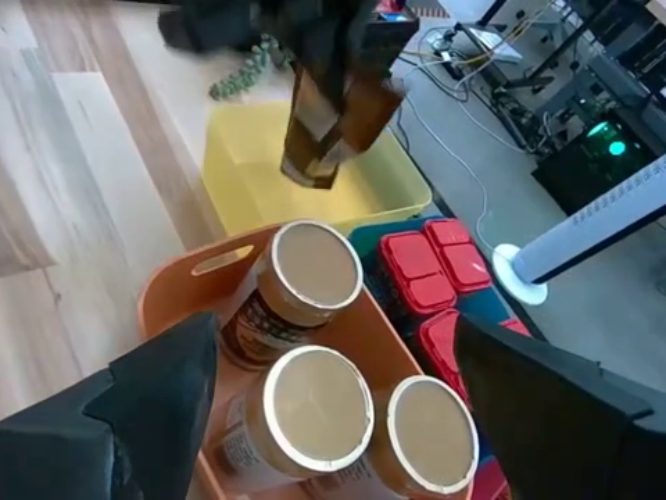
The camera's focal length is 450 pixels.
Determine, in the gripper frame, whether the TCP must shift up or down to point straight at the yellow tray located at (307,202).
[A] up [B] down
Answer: [B] down
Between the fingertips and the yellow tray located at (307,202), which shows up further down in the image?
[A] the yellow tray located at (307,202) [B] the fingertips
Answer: [B] the fingertips
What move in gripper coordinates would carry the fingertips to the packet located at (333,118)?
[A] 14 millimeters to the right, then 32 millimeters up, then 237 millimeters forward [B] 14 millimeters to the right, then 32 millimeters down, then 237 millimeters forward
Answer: [A] 14 millimeters to the right, then 32 millimeters up, then 237 millimeters forward
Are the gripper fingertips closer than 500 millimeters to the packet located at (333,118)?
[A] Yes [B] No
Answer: [A] Yes
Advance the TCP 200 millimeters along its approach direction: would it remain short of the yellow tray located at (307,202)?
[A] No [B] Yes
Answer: [B] Yes
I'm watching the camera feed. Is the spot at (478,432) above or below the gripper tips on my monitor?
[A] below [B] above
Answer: [A] below
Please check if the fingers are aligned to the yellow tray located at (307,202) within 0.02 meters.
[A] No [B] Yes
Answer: [A] No
